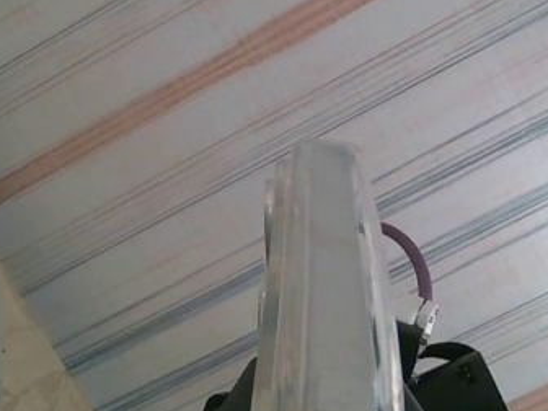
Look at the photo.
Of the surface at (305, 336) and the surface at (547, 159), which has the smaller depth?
the surface at (305, 336)
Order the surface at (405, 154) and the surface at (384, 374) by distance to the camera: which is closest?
the surface at (384, 374)
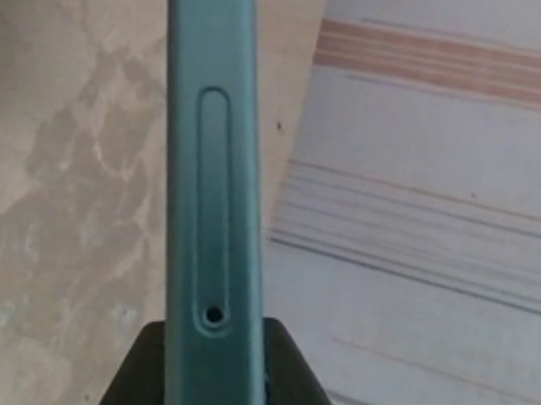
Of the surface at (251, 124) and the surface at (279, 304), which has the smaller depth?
the surface at (251, 124)
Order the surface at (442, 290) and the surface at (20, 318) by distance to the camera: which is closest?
the surface at (20, 318)
